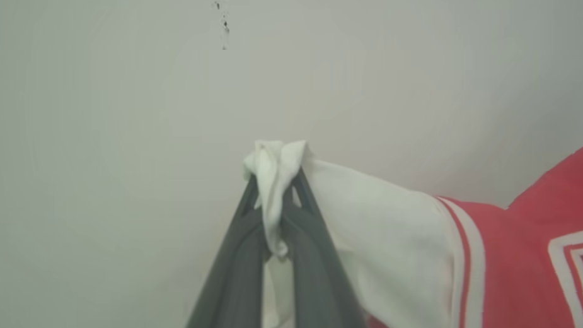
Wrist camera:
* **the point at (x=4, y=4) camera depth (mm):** 204
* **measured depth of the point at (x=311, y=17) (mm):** 308
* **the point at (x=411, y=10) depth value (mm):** 332
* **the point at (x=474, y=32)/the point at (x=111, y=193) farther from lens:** point at (x=474, y=32)
